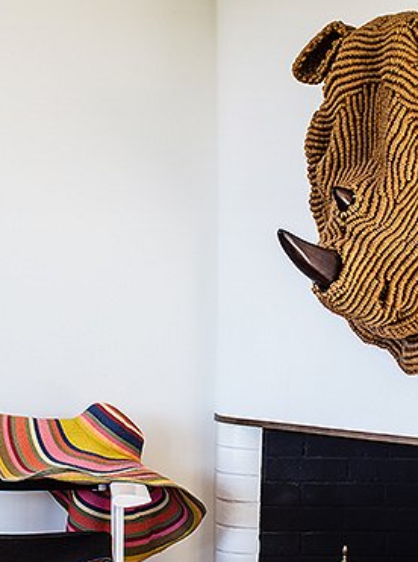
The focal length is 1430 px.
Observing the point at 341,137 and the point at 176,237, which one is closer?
the point at 341,137

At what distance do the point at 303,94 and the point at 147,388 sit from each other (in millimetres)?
976

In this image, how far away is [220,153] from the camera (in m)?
4.03

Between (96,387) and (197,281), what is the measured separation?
16.7 inches

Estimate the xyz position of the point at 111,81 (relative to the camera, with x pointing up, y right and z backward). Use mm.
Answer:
(569, -278, -4140)

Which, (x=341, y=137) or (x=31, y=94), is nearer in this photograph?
(x=341, y=137)

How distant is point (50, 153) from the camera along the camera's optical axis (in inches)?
163

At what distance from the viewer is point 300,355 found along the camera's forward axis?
3800 mm

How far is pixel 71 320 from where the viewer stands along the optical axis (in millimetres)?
4135

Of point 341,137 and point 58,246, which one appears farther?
point 58,246

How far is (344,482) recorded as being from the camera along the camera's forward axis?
3947 millimetres

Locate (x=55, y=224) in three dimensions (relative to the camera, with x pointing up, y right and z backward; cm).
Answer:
(16, -44, -413)

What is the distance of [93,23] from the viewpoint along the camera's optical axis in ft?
13.6

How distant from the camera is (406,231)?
10.7 feet

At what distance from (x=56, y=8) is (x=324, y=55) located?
93 cm

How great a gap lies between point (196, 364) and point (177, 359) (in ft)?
0.18

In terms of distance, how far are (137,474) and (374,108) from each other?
110cm

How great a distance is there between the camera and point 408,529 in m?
3.94

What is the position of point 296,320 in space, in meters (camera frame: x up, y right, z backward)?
(-0.10, 0.23, -3.81)

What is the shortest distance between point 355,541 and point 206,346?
71 cm

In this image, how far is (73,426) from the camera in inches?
155
